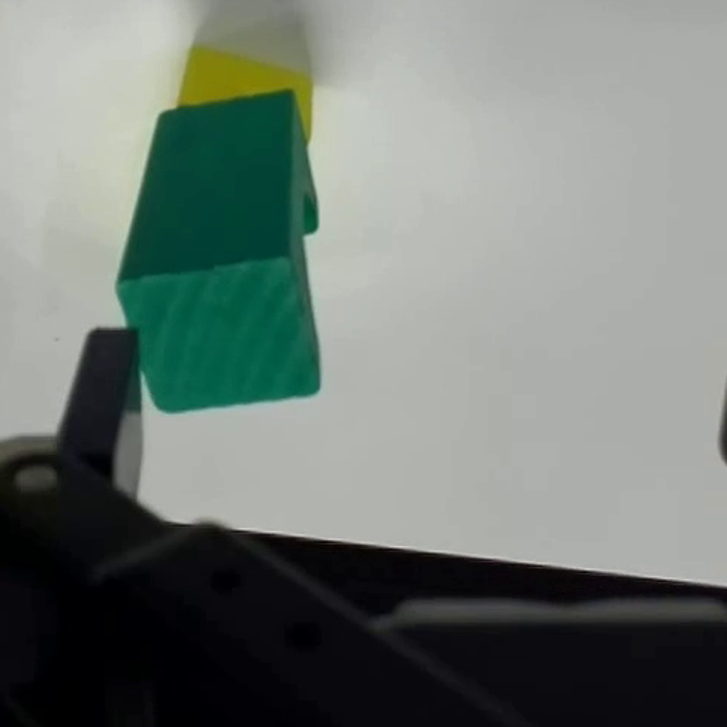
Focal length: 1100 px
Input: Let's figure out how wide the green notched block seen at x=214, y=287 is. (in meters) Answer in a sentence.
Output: The green notched block seen at x=214, y=287 is roughly 0.031 meters across.
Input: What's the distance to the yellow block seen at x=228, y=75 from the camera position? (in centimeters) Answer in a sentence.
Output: From the viewpoint of this photo, the yellow block seen at x=228, y=75 is 24.3 centimeters away.
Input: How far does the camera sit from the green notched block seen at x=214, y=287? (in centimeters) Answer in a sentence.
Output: Relative to the camera, the green notched block seen at x=214, y=287 sits at a depth of 17.7 centimeters.
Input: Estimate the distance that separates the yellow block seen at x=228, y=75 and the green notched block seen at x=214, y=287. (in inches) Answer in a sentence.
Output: From the yellow block seen at x=228, y=75 to the green notched block seen at x=214, y=287 it is 3.1 inches.
